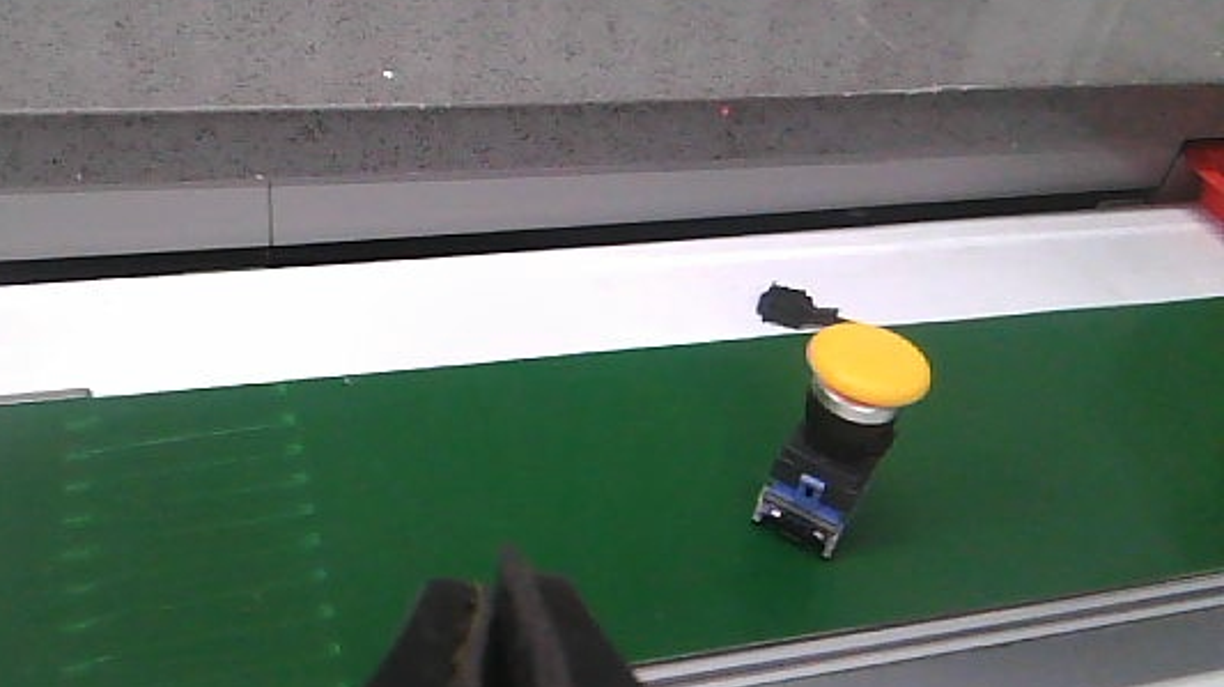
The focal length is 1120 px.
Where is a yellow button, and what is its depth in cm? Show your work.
Position in the image: (869, 364)
Edge pixels: (807, 350), (929, 380)
Size in pixels = sqrt((929 - 807)^2 + (380 - 350)^2) = 126 px
Actual size ≈ 3.7 cm
Distance = focal length * actual size / size in pixels = 1120 * 3.7 / 126 = 32.9 cm
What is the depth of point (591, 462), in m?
0.42
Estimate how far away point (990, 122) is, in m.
0.66
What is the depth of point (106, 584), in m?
0.36
